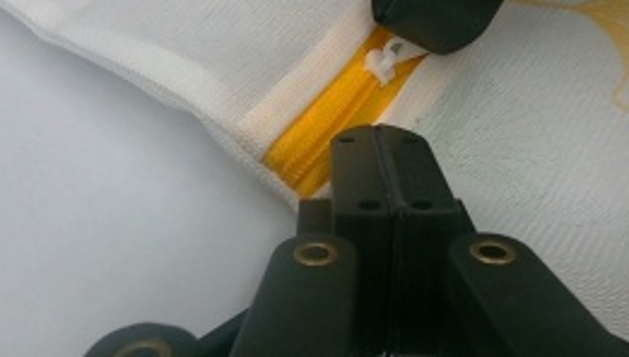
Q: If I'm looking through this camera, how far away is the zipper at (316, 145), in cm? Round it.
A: Approximately 11 cm
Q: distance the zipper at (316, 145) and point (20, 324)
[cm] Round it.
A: Approximately 7 cm
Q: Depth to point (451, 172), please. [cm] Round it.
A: Approximately 11 cm
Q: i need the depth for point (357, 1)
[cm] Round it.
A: Approximately 13 cm
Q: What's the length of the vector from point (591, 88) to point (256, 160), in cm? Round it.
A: Approximately 8 cm
